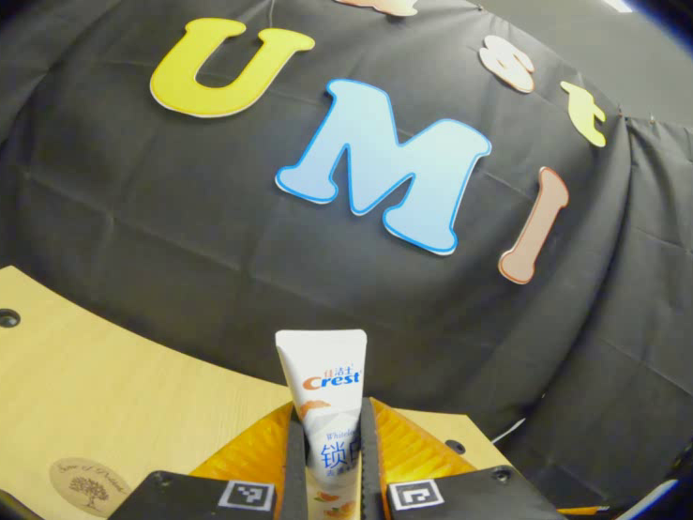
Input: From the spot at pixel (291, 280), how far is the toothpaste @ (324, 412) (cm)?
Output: approx. 53.5 centimeters
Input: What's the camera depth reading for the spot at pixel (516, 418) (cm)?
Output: approx. 82.9 centimeters
